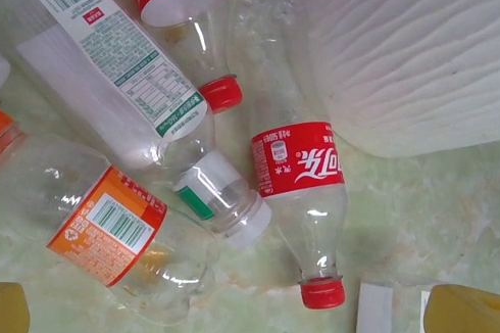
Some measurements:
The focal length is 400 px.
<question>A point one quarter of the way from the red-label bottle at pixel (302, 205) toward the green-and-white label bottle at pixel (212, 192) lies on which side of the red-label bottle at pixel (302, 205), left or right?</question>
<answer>left</answer>
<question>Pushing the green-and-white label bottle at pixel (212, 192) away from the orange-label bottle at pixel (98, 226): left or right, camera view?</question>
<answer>right</answer>
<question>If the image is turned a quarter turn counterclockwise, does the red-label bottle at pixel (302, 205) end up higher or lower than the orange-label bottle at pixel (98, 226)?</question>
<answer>higher</answer>
